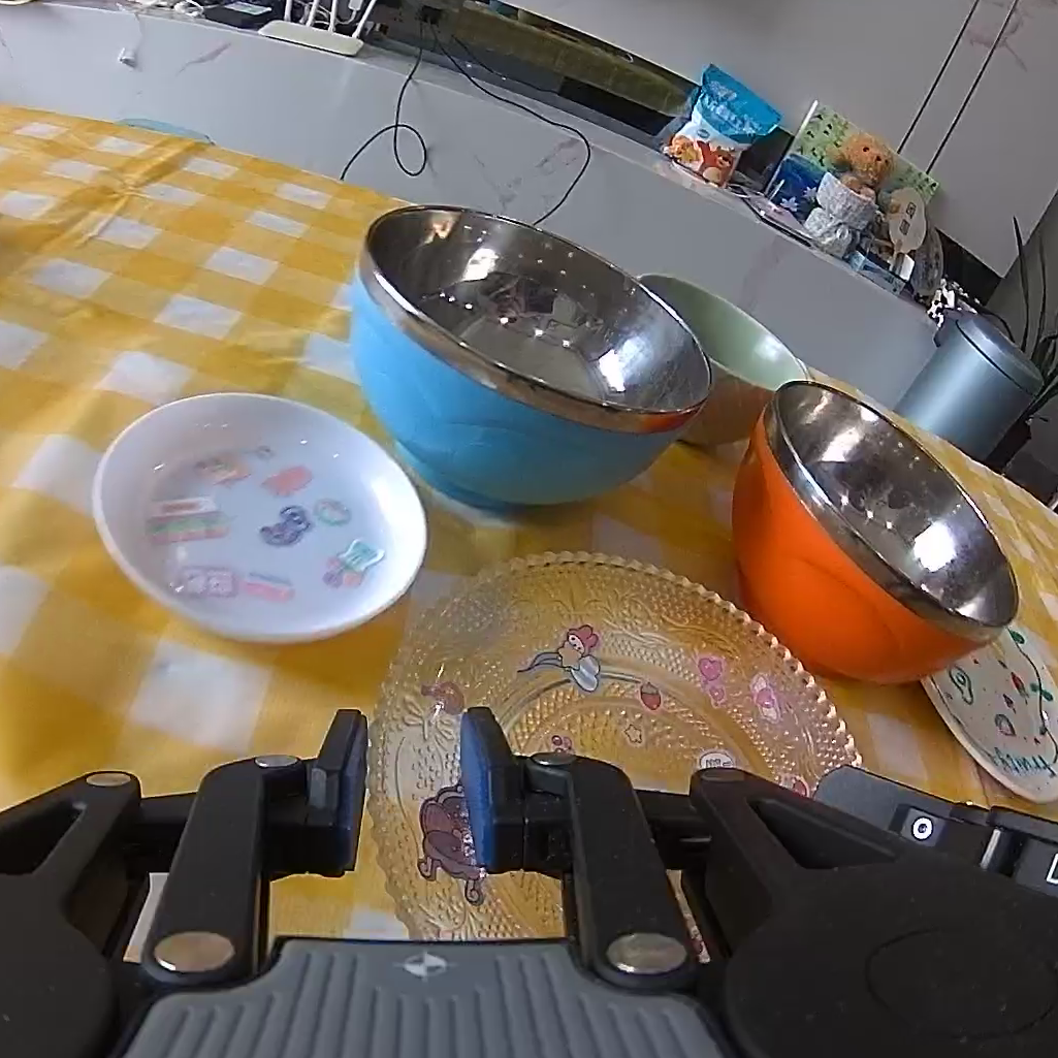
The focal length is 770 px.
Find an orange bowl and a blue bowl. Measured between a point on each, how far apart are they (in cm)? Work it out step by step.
Orange bowl: at (874, 588), depth ≈ 20.0 cm
Blue bowl: at (490, 397), depth ≈ 20.1 cm
Offset in the image plane ≈ 12.7 cm
Depth offset = 20.1 - 20.0 = 0.1 cm
Straight-line distance = √(offset in the image plane² + depth offset²) = √(12.7² + 0.1²) = 12.7 cm
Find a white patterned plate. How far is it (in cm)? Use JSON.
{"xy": [995, 701], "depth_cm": 28.0}
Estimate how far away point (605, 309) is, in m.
0.271
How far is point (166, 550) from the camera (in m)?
0.201
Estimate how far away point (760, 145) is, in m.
1.378
